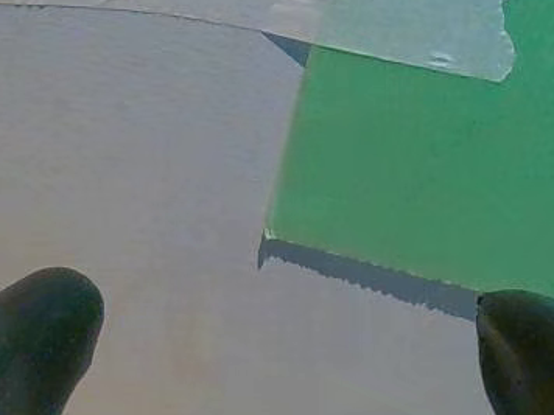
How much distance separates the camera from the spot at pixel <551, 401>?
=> 3.2 in
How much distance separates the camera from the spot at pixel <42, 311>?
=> 3.2 in
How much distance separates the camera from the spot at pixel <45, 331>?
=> 3.0 in
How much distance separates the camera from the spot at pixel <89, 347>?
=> 3.7 in
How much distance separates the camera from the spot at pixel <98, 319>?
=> 4.0 in
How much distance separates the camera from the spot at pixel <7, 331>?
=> 2.9 in
